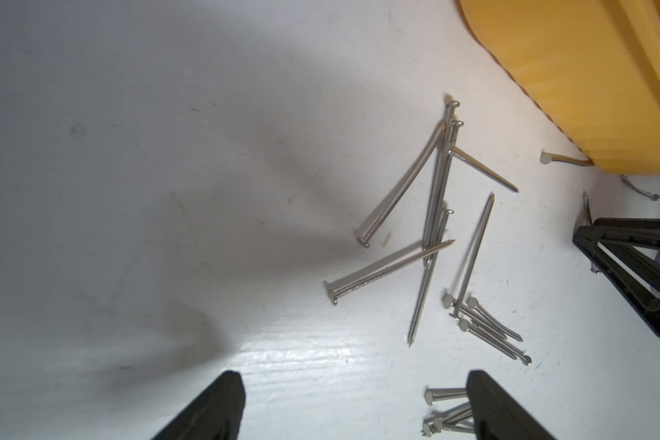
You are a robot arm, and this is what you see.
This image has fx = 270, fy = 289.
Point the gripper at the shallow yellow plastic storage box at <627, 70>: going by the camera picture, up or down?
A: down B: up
B
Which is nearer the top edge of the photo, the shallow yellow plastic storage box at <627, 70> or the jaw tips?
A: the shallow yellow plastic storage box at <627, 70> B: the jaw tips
A
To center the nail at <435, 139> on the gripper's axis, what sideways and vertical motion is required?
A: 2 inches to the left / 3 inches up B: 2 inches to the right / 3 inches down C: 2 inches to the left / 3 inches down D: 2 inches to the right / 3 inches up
D
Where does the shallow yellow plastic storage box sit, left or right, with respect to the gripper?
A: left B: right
B
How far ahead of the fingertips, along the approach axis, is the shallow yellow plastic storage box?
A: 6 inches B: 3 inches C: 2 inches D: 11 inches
B
